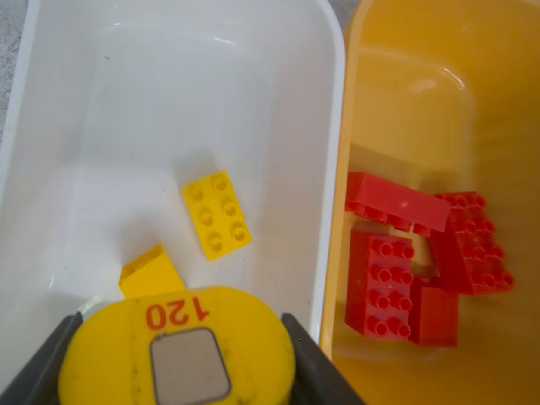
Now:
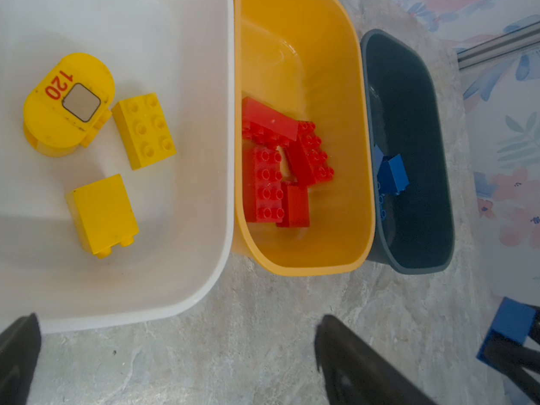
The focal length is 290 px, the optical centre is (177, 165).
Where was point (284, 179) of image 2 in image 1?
[419, 274]
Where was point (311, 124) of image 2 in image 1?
[478, 200]
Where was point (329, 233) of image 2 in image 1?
[493, 371]
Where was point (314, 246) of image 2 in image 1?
[461, 383]
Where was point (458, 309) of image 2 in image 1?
out of view
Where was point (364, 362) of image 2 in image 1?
on the gripper
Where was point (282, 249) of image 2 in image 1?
[400, 368]
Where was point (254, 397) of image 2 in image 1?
out of view
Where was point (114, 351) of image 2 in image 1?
out of view
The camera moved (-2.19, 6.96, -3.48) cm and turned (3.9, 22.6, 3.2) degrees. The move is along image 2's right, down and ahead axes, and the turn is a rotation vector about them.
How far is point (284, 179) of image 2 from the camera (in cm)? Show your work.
In image 1: (419, 274)
Lens distortion: small, but non-square pixels can throw off triangulation
Estimated depth ~ 30.4 cm
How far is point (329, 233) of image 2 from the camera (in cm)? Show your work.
In image 1: (493, 371)
Lens distortion: small, but non-square pixels can throw off triangulation
Estimated depth ~ 28.4 cm
